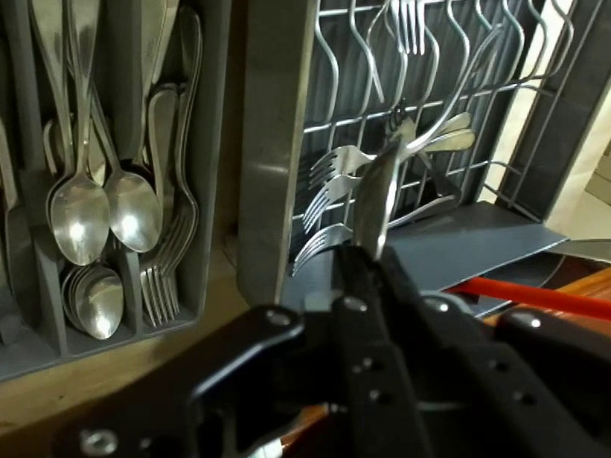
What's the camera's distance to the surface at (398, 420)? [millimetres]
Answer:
84 mm
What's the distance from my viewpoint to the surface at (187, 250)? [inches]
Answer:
18.1 in
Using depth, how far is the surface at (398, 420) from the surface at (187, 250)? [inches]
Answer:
15.5 in
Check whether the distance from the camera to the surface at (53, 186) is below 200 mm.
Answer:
no
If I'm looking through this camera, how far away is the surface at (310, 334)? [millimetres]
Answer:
124 mm
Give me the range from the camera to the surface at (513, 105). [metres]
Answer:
0.549 m
